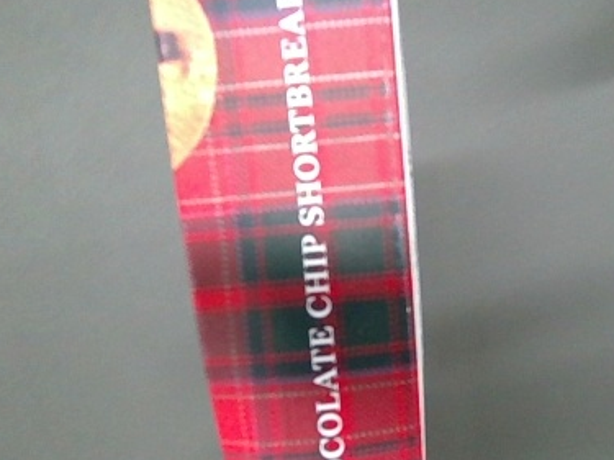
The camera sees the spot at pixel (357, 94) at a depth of 10 cm.
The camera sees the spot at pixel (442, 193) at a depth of 34 cm.
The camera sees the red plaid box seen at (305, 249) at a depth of 11 cm.
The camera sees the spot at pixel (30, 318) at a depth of 36 cm.
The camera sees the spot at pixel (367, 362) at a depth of 11 cm.
